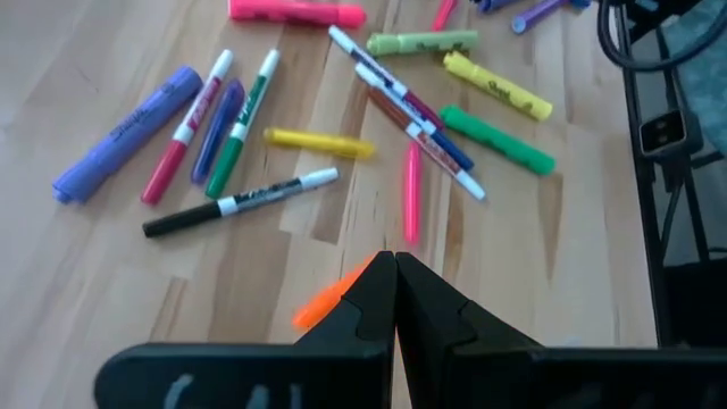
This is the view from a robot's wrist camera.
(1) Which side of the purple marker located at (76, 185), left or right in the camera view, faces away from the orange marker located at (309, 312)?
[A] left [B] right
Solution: A
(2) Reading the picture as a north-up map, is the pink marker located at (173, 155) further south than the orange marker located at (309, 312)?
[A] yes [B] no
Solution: B
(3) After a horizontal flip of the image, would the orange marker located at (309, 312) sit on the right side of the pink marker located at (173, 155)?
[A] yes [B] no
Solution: B
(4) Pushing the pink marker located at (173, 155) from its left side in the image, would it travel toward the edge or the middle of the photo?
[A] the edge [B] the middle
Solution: B
